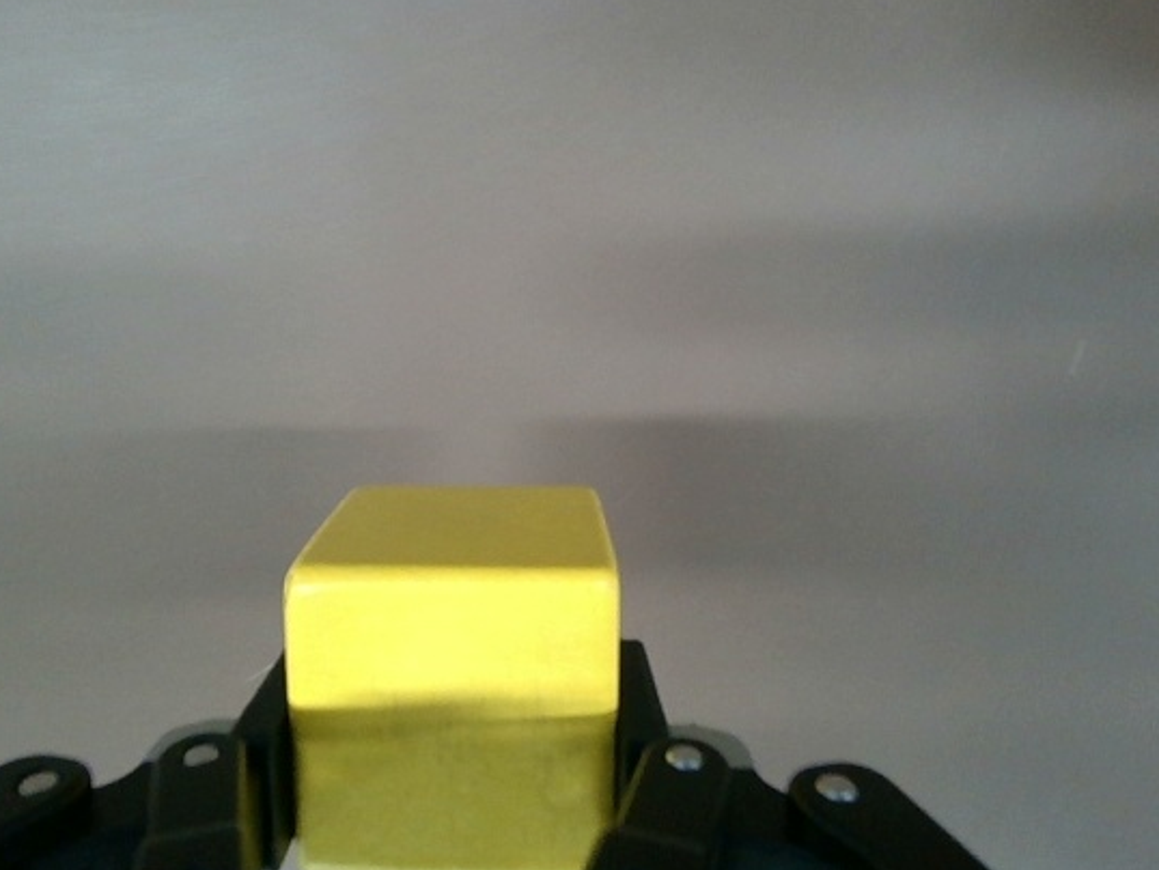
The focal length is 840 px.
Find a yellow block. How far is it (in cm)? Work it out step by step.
Location: (451, 610)
Opposite edges: (289, 681), (617, 681)
Apparent span = 617 − 289 = 328 px
Actual span ≈ 5.0 cm
Distance = focal length × actual span / apparent span = 840 × 5.0 / 328 = 12.8 cm
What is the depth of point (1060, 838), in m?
0.29
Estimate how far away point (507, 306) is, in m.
0.25
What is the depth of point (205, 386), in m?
0.26
